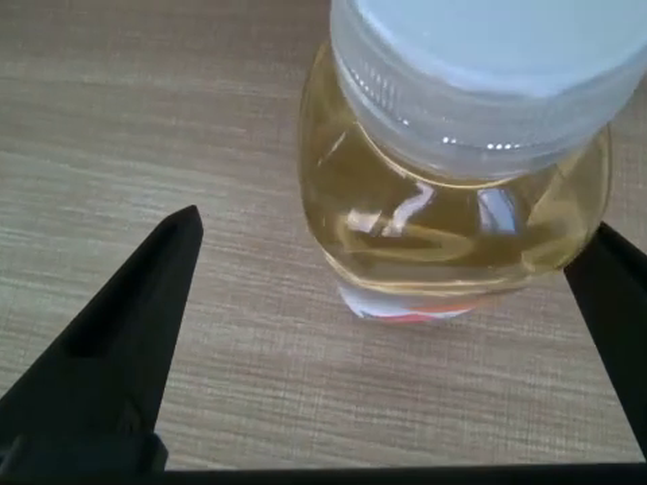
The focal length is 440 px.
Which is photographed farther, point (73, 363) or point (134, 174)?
point (134, 174)

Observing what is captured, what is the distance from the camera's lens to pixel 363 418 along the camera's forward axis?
0.195m

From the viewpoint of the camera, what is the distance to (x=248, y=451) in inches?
7.67

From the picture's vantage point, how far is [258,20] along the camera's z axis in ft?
0.865

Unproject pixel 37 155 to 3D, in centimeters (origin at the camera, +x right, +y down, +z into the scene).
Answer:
(-15.8, -4.8, 24.6)

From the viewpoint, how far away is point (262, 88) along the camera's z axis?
0.816 feet

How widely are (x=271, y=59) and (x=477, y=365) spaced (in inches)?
7.82

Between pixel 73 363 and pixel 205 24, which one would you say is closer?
pixel 73 363

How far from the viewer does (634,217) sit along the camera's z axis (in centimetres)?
21.3

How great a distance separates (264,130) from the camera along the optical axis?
9.47 inches

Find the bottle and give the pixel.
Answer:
[458, 175]

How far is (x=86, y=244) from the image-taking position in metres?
0.228

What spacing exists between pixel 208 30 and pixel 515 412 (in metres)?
0.265

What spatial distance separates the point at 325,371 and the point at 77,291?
5.08 inches

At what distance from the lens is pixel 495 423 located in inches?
7.51

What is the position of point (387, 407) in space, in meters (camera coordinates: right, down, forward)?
(0.029, 0.074, 0.196)

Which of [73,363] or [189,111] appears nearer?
[73,363]

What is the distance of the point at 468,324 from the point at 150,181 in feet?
0.583
